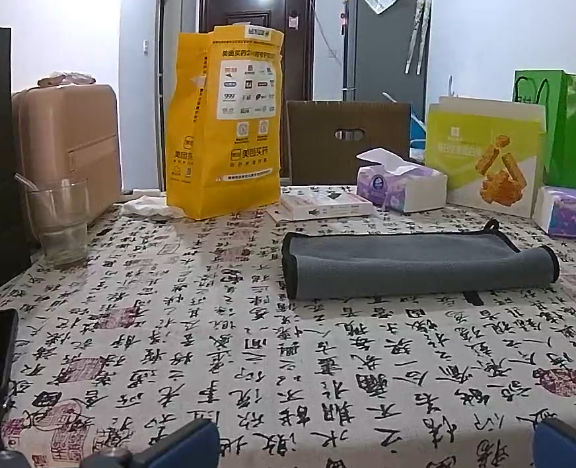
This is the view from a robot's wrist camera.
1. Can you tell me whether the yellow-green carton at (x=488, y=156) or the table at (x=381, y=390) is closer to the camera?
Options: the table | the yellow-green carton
the table
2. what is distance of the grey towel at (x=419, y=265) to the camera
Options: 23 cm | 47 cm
47 cm
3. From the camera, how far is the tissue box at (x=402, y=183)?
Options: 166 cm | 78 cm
78 cm
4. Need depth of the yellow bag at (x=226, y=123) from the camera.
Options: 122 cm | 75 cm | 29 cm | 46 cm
75 cm
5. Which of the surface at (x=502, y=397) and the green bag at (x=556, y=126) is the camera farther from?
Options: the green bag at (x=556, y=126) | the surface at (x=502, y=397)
the green bag at (x=556, y=126)
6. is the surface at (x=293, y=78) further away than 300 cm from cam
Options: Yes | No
Yes
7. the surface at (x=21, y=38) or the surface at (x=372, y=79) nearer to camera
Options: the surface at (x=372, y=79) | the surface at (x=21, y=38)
the surface at (x=21, y=38)
